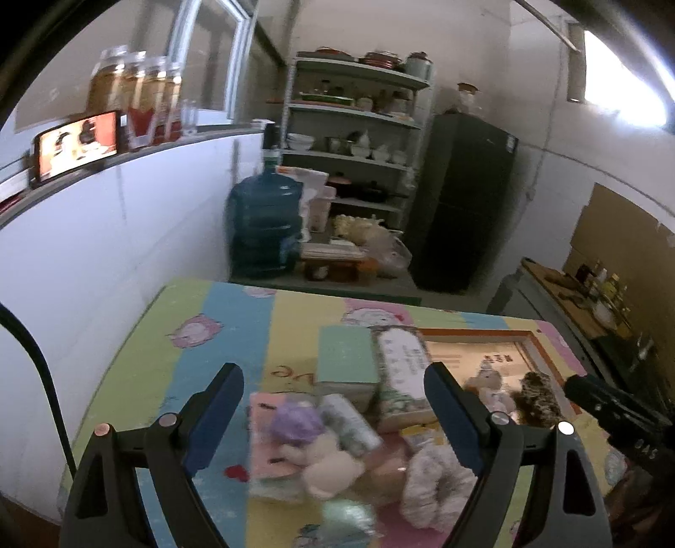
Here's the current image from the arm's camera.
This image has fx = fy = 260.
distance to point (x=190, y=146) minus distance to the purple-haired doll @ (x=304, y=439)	26.5 cm
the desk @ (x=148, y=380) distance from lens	27.5 cm
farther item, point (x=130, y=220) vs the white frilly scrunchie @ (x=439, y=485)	point (x=130, y=220)
